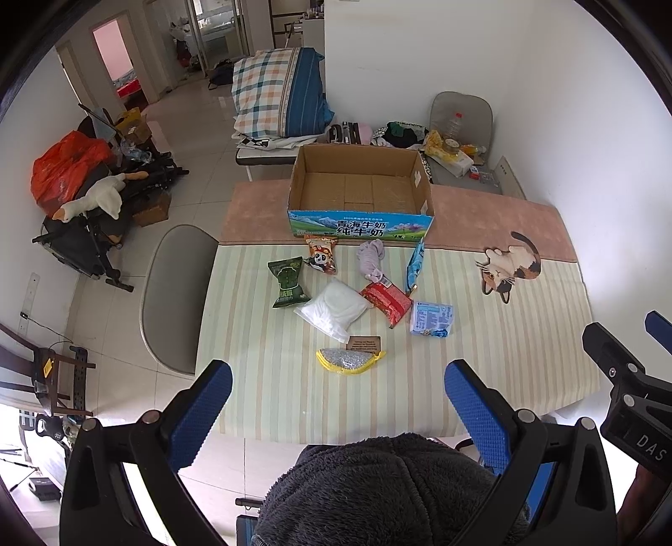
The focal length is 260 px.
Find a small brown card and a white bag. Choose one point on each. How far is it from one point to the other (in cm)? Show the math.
Small brown card: pixel (364, 342), depth ≈ 55.6 cm
White bag: pixel (334, 309), depth ≈ 52.8 cm
Offset across the image ≈ 10.1 cm
Depth offset = 55.6 - 52.8 = 2.8 cm
Total distance = √(offset across the image² + depth offset²) = √(10.1² + 2.8²) = 10.5 cm
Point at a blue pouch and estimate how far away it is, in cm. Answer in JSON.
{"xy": [416, 265], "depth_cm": 60.6}
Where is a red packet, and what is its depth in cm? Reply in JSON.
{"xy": [387, 301], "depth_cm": 55.4}
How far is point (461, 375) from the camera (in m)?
0.100
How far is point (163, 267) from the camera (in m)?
0.494
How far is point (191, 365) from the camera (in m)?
0.549
